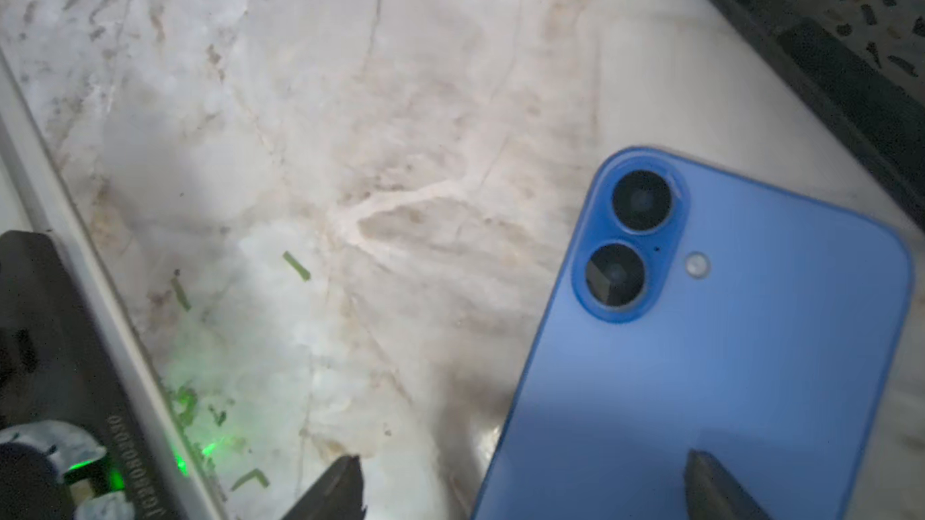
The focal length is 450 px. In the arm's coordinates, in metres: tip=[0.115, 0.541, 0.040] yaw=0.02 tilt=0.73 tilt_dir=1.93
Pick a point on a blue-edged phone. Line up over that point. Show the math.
Blue-edged phone: pixel (716, 340)
Where the gripper would land: (541, 464)
Gap right in the picture ≈ 0.040 m
Gap up in the picture ≈ 0.026 m
Picture right, in the arm's axes = (cos(yaw), sin(yaw)) = (cos(0.02), sin(0.02)) = (1.000, 0.020)
Picture up, in the arm's axes = (-sin(yaw), cos(yaw)) = (-0.020, 1.000)
Move = gap right × picture right + gap up × picture up = 0.040 × (1.000, 0.020) + 0.026 × (-0.020, 1.000) = (0.039, 0.027) m
Goal = tip + move = (0.115, 0.541) + (0.039, 0.027) = (0.154, 0.568) m
Distance to move = √(0.039² + 0.027²) = 0.047 m
Lined up to begin with (within 0.02 m)? 0.047 ≥ 0.02, so no
